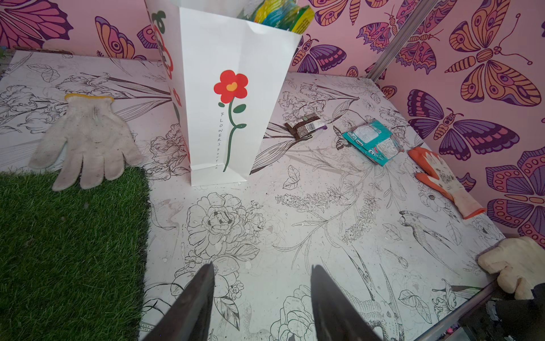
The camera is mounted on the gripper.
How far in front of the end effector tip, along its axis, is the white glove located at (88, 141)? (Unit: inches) 10.5
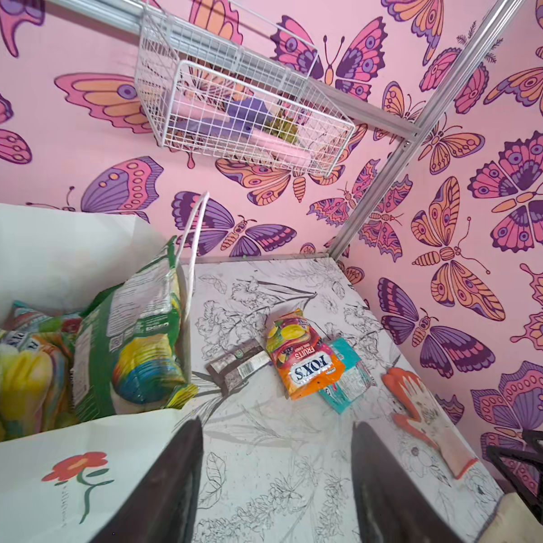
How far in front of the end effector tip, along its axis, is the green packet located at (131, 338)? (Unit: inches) 4.8
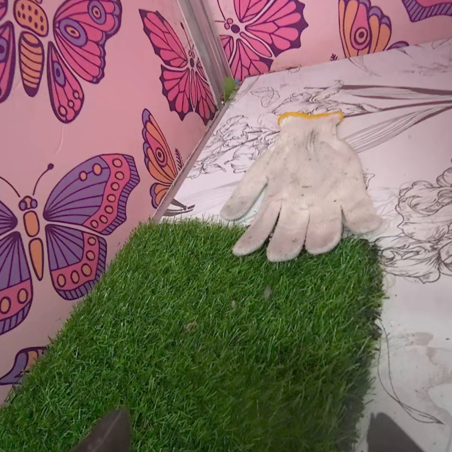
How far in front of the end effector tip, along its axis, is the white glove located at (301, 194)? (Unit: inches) 9.3
